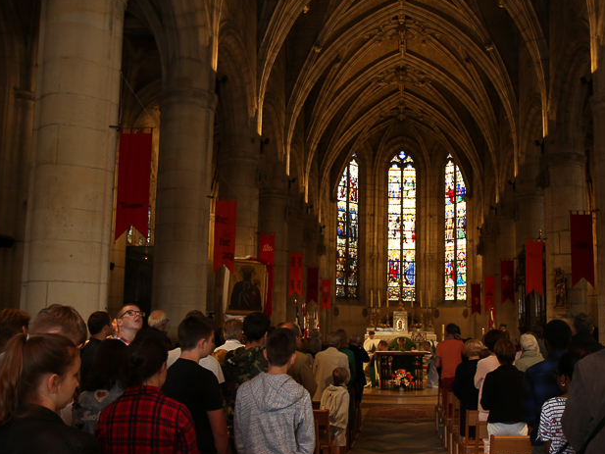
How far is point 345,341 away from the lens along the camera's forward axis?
36.0ft

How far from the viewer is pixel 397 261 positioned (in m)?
35.9

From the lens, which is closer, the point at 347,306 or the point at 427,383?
the point at 427,383

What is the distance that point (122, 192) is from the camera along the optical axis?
34.5 feet

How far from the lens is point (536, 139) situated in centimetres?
1901

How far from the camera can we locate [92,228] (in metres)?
8.01

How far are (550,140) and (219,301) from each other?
29.7 ft

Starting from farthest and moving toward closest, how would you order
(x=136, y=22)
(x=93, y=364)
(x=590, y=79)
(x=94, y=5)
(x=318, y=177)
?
(x=318, y=177), (x=136, y=22), (x=590, y=79), (x=94, y=5), (x=93, y=364)

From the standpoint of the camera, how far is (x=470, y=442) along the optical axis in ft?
23.2

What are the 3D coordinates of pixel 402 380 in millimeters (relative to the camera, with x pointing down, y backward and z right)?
(4291, -18519, 2792)

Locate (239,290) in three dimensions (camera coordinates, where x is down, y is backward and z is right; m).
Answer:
(1.37, -14.72, -1.30)

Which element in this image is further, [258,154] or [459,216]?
[459,216]

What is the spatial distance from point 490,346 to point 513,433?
1.53m

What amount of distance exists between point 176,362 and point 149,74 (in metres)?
18.2

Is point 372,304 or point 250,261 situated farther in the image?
point 372,304

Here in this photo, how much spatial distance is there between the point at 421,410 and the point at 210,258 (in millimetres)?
11609

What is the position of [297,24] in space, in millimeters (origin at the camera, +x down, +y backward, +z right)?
(-7103, -24468, -93)

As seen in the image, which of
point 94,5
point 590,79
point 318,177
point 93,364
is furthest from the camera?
point 318,177

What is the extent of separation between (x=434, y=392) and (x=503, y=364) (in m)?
13.0

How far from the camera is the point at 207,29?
13.7 meters

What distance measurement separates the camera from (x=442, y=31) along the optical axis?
24.9 meters

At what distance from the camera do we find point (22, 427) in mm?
2108

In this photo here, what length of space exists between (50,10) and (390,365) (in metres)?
13.3
